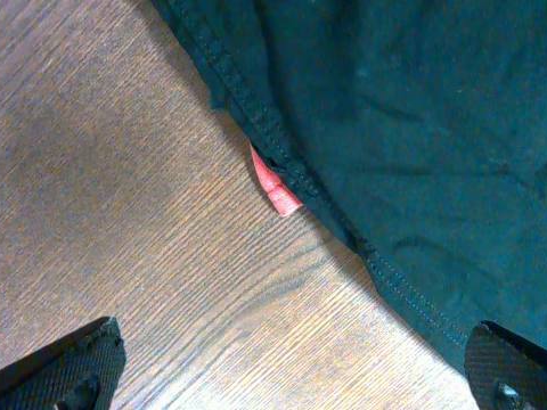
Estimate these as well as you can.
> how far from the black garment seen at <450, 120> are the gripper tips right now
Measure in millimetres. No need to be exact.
160 mm
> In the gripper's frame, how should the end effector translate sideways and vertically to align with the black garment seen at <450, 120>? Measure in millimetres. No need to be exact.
85 mm to the right, then 29 mm up
